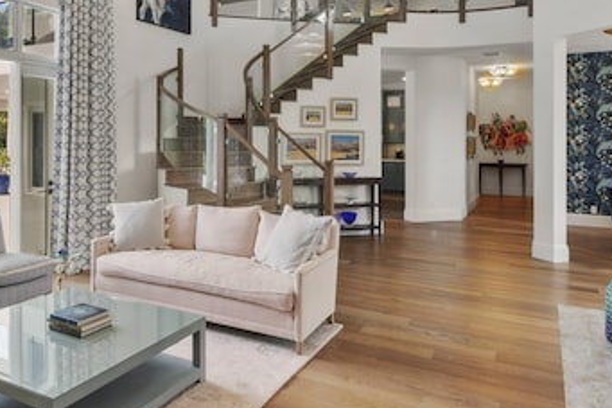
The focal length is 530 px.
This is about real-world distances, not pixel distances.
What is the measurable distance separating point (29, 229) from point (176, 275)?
2.32 m

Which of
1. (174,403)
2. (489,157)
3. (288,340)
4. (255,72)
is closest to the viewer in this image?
(174,403)

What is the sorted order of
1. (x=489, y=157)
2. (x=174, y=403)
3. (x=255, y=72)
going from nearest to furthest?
(x=174, y=403)
(x=255, y=72)
(x=489, y=157)

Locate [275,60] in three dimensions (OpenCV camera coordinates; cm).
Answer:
(-46, -213, 763)

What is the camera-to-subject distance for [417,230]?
823 centimetres

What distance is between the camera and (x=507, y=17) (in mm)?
7690

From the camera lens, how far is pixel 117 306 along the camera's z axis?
3.20 meters

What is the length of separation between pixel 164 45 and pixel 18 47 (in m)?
2.26

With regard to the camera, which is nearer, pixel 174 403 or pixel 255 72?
pixel 174 403

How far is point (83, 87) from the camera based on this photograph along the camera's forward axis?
5.19 m

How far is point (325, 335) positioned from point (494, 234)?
4817 millimetres

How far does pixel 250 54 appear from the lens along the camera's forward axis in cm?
791

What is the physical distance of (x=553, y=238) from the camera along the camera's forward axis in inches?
257

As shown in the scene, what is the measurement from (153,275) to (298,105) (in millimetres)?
4463

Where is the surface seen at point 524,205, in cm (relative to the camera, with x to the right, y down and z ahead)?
(410, -4, 1104)

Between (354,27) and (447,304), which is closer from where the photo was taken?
(447,304)

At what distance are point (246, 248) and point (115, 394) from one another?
1.76 meters

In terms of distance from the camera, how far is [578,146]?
871 cm

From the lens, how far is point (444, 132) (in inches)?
360

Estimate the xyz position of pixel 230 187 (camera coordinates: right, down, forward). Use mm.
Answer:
(-901, -197, 6130)

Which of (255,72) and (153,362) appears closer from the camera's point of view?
(153,362)

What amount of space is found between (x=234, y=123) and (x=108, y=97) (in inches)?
83.6

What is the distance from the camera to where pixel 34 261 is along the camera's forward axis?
3.96 m
